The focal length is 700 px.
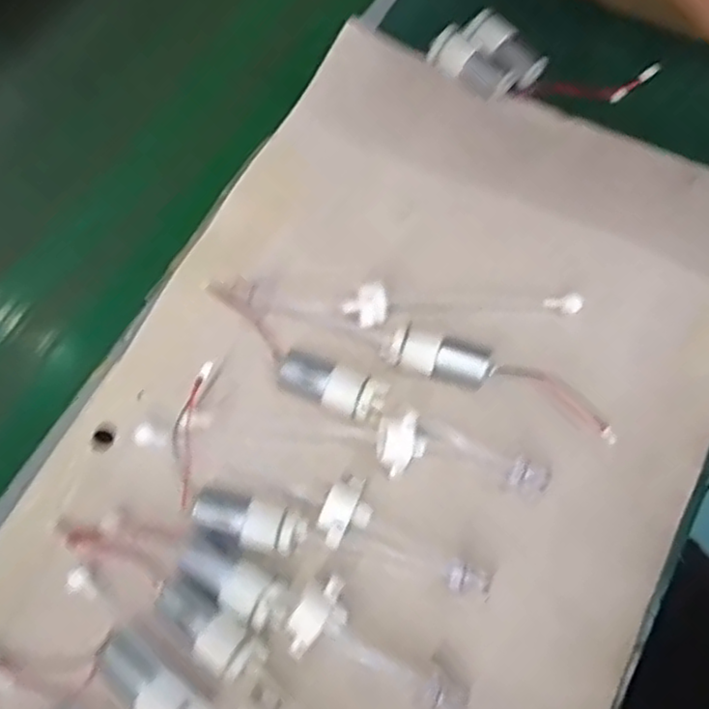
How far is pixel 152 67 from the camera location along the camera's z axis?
630 mm

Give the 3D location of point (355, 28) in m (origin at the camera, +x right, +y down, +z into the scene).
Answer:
(0.001, -0.239, 0.499)

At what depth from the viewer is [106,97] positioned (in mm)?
620

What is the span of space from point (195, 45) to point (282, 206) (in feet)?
0.944

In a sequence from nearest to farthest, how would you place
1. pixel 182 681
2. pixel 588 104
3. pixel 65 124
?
1. pixel 182 681
2. pixel 588 104
3. pixel 65 124

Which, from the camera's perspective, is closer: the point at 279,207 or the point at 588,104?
the point at 279,207

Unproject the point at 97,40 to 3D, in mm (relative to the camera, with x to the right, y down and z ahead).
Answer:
(-234, -287, 615)

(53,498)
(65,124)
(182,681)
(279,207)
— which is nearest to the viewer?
(182,681)

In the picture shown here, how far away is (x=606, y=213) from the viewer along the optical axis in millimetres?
459

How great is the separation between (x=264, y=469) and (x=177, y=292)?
5.09 inches

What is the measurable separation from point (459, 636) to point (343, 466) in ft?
0.348

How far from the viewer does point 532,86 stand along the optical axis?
0.492 metres

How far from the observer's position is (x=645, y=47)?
1.572 feet

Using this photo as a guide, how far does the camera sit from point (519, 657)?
37.2 cm

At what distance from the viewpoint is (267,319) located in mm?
433

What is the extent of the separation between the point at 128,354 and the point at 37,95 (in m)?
0.319

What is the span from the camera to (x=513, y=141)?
48.0 centimetres

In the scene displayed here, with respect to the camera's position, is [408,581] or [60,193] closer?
[408,581]

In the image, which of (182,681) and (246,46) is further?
(246,46)

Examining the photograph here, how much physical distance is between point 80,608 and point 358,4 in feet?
1.795

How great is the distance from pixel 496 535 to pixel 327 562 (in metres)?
0.094

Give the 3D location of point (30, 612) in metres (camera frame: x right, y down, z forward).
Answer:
(-0.176, 0.139, 0.381)

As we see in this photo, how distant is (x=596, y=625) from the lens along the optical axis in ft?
1.230
